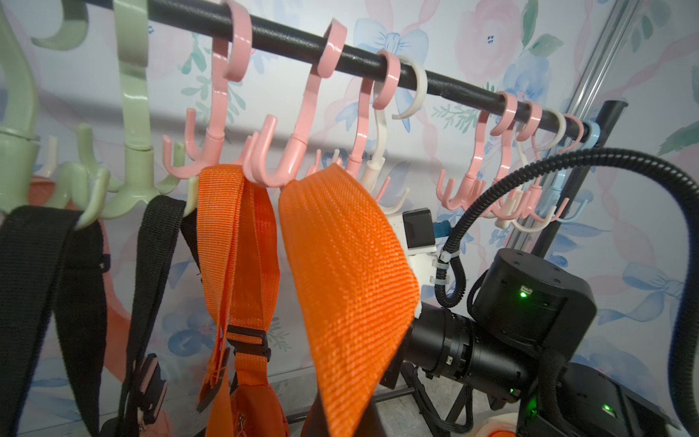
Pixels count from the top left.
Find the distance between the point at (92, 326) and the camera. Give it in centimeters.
16.7
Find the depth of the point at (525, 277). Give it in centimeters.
17.9
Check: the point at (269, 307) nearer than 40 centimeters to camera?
Yep
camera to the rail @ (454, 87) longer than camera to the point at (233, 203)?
Yep
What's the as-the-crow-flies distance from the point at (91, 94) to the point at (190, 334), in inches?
14.9
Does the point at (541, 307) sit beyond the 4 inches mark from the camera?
Yep
